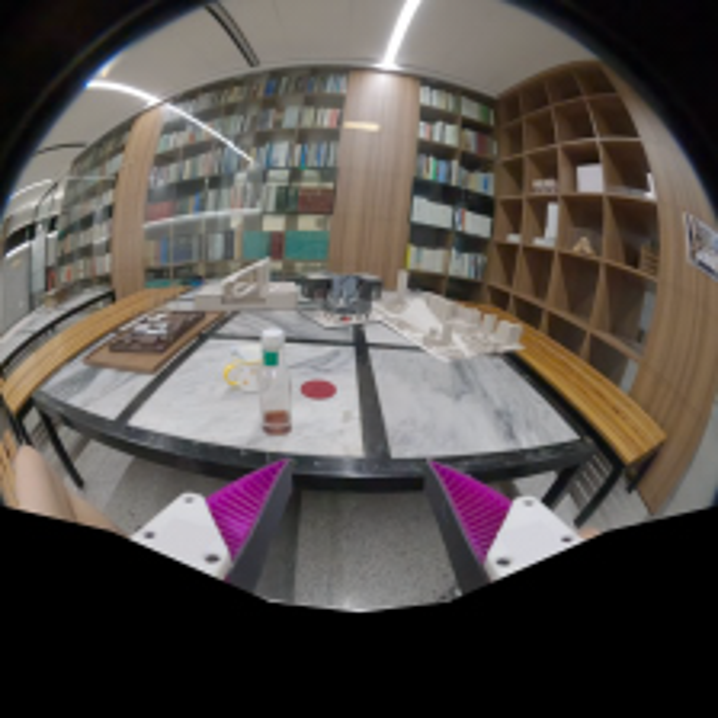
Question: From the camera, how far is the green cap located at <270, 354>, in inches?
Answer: 18.2 in

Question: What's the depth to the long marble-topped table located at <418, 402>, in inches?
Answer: 27.1 in

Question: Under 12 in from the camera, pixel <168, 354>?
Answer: no

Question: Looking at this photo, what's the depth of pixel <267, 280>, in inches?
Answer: 52.1 in

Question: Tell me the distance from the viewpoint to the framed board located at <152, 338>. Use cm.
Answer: 77.0 cm

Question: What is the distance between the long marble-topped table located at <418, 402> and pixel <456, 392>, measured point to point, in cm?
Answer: 13.6 cm

